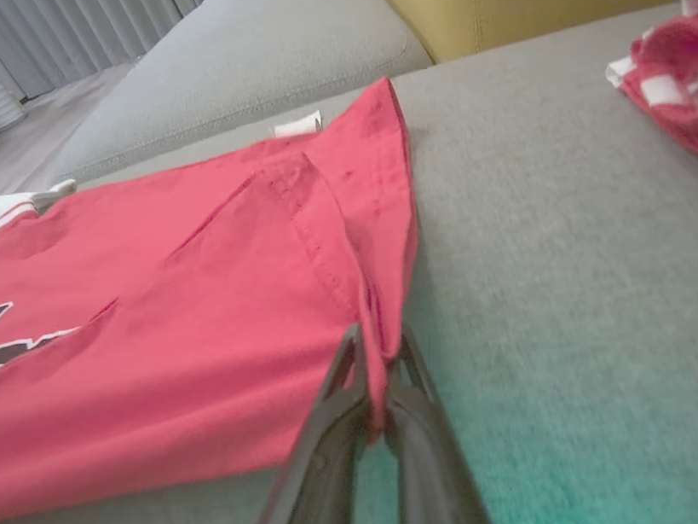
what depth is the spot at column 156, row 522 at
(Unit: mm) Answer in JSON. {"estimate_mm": 119}
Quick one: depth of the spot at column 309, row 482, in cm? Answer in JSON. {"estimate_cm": 6.1}
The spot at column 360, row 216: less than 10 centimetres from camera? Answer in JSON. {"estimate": false}
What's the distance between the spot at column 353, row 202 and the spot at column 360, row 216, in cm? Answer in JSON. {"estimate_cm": 1.4}
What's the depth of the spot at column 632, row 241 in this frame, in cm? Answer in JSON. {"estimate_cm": 14.0}
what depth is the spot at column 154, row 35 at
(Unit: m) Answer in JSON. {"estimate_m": 3.350}
